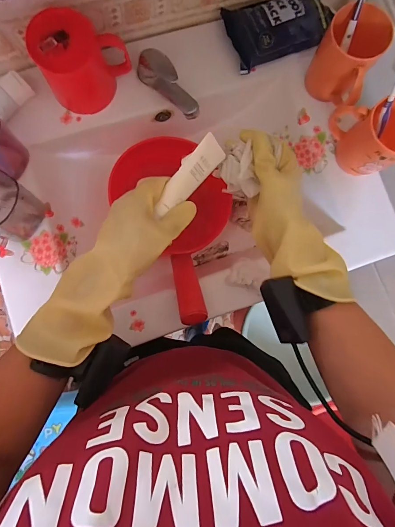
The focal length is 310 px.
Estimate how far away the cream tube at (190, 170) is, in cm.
37.6
